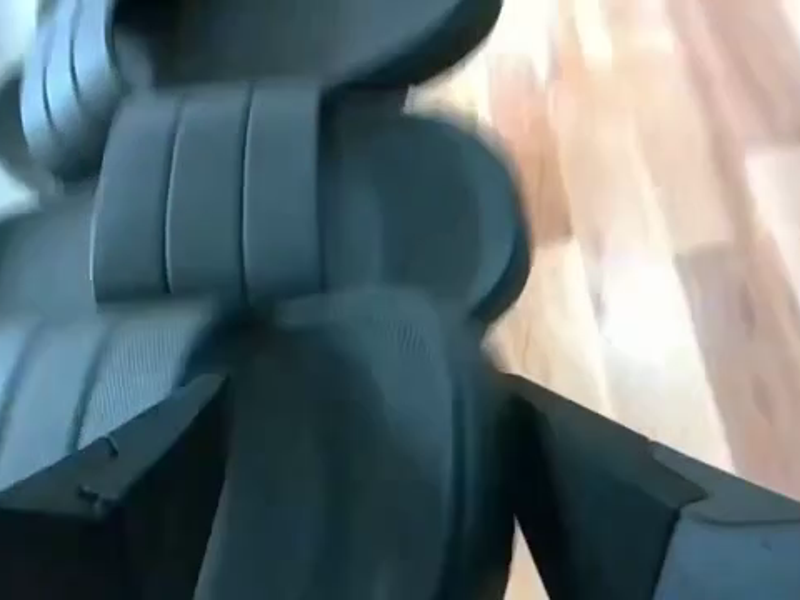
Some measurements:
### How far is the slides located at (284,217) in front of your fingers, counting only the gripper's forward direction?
54 mm

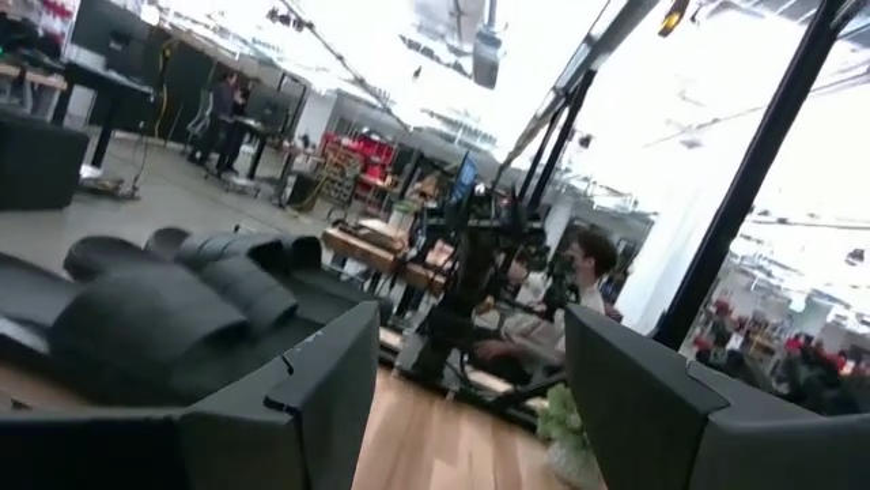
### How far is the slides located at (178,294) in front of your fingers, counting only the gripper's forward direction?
154 mm

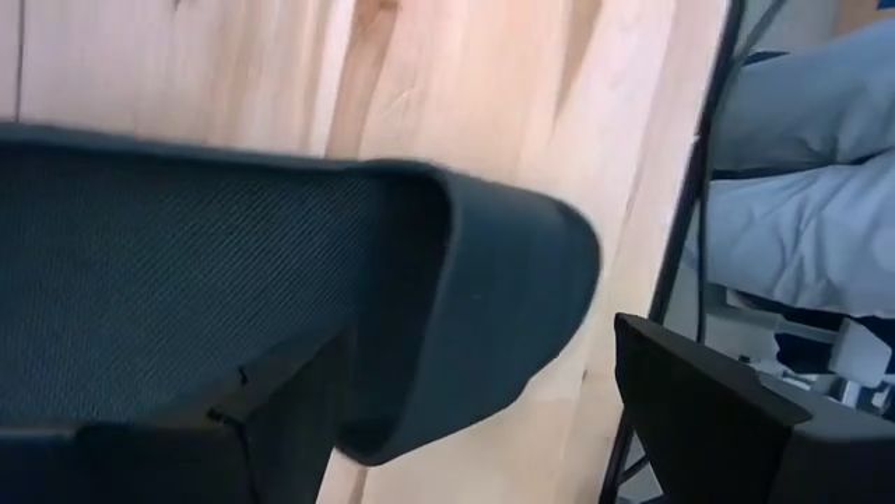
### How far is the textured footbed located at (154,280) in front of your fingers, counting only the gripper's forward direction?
17 mm

